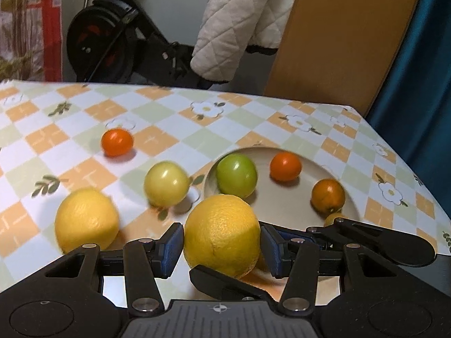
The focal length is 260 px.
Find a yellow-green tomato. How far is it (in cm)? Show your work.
Pixel: (166, 182)
Opposite edges: (145, 196), (186, 172)
Size in pixels = sqrt((186 - 145)**2 + (196 - 172)**2) = 48 px
Physical size ~ 4.8 cm
Depth = focal length * physical size / size in pixels = 260 * 4.8 / 48 = 26.0 cm
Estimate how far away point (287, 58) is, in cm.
62.7
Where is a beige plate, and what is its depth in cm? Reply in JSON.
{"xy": [295, 198], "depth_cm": 31.0}
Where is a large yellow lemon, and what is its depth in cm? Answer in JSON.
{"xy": [222, 235], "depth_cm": 14.2}
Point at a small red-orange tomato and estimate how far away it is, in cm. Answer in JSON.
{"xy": [117, 142], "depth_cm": 28.6}
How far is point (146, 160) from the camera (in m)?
0.31
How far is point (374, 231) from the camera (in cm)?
16.1
